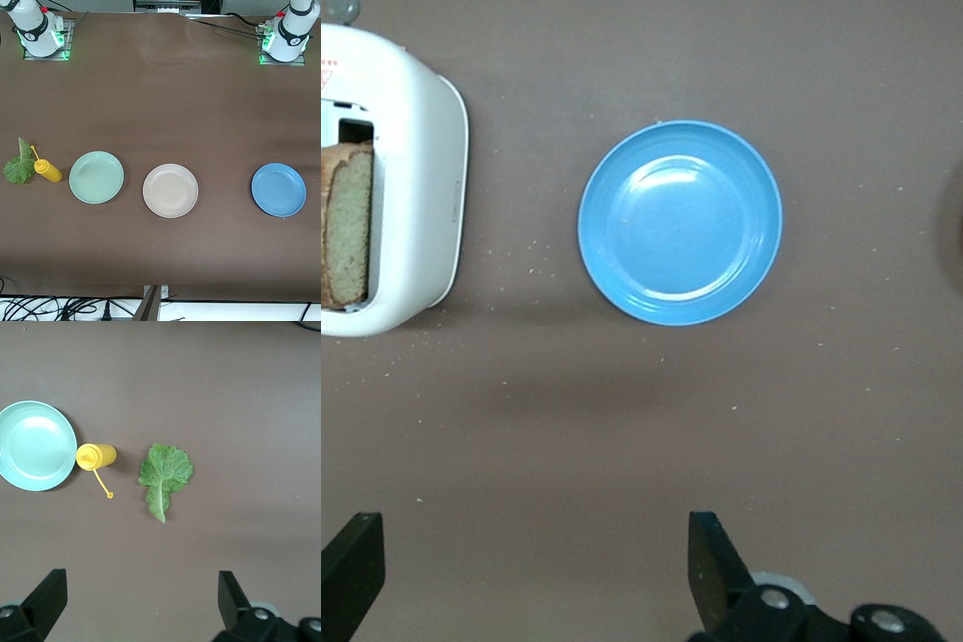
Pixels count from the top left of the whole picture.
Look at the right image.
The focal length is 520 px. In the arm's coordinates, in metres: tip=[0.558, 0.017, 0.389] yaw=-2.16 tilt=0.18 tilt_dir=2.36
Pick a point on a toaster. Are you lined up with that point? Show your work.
Toaster: at (405, 161)
Where the gripper would land: (573, 286)
Gap right in the image ~ -0.113 m
Gap up in the image ~ 0.123 m
Image right, in the arm's axes = (cos(yaw), sin(yaw)) = (cos(-2.16), sin(-2.16)) = (-0.556, -0.831)
Image up, in the arm's axes = (-sin(yaw), cos(yaw)) = (0.831, -0.556)
Move = gap right * image right + gap up * image up = -0.113 * (-0.556, -0.831) + 0.123 * (0.831, -0.556) = (0.165, 0.026) m
Target = tip + move = (0.558, 0.017) + (0.165, 0.026) = (0.723, 0.043) m
Length of the move = sqrt(0.165**2 + 0.026**2) = 0.167 m
Lined up (within 0.02 m)? 0.167 >= 0.02, so no
